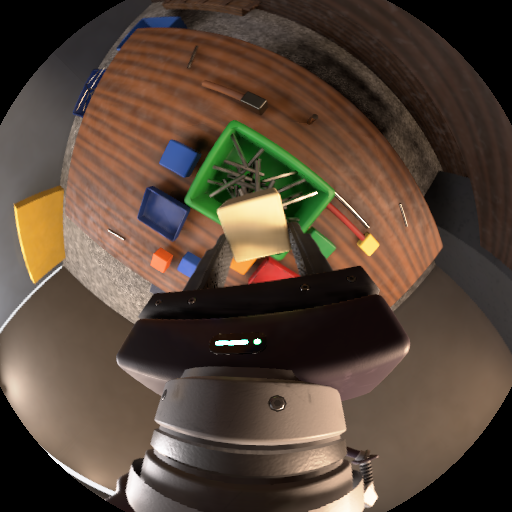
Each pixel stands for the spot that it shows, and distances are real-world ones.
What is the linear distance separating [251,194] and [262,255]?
2.55 inches

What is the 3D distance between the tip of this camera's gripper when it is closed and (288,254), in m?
0.381

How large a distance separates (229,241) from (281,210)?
0.058 meters

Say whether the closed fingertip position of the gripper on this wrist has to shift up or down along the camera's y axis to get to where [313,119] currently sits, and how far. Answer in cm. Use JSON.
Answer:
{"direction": "up", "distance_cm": 31.0}

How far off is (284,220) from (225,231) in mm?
56

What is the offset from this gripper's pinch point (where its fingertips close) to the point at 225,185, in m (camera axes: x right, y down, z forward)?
(-0.070, -0.132, 0.164)

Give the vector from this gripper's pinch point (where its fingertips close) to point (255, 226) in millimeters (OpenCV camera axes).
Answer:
(-5, -8, -26)

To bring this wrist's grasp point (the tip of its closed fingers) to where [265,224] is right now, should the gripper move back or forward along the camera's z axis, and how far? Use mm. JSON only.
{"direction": "back", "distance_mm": 28}

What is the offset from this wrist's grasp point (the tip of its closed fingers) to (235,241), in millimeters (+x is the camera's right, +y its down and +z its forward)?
(-24, 6, -18)

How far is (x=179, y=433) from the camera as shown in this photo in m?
0.022

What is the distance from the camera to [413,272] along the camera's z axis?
56.9 cm

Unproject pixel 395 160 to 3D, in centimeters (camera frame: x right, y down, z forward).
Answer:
(45.2, -31.0, 37.1)

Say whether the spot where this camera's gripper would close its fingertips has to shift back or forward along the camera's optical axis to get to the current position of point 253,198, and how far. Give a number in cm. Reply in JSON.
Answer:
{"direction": "back", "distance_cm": 3.7}

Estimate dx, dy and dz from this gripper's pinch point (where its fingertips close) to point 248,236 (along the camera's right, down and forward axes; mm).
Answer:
(-11, 1, -21)

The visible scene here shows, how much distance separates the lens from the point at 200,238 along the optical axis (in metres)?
0.536

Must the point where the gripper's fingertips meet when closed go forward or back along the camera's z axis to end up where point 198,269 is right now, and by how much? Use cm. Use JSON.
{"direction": "back", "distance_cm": 6.2}

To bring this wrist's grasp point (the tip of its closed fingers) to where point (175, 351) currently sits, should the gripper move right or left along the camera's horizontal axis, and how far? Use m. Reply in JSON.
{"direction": "left", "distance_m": 0.032}

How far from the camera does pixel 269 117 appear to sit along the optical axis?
0.357m

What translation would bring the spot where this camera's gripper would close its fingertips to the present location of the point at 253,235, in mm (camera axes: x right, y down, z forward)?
(-7, 0, -22)

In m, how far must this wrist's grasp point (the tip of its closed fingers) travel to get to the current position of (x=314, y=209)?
0.237
